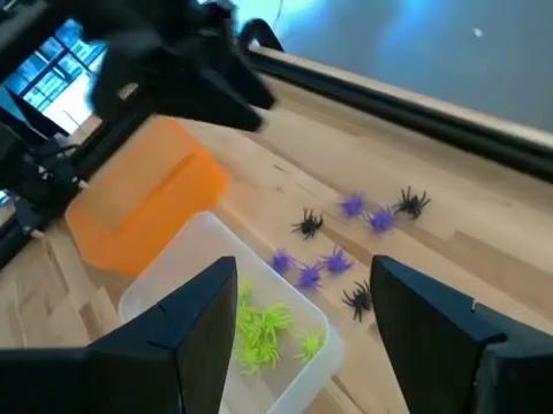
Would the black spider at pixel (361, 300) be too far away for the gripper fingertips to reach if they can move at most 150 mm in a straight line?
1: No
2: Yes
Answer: 2: Yes
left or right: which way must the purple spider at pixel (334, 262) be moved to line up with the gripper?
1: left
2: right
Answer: 1: left
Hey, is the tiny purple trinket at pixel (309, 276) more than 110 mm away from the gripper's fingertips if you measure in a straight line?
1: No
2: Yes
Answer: 2: Yes
